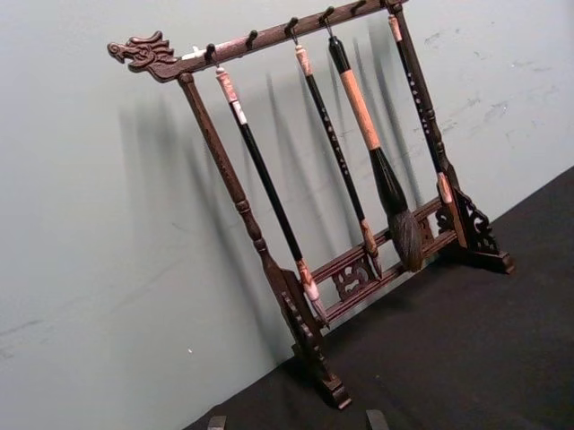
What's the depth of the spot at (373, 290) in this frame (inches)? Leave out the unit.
17.0
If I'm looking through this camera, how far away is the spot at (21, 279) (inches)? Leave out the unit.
16.2
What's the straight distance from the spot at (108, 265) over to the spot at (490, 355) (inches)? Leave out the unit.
18.1
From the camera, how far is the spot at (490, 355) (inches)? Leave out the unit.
15.2
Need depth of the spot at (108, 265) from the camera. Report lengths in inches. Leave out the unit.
17.3
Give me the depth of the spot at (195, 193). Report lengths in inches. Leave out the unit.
18.3
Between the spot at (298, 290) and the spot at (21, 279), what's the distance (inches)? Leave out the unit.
12.8
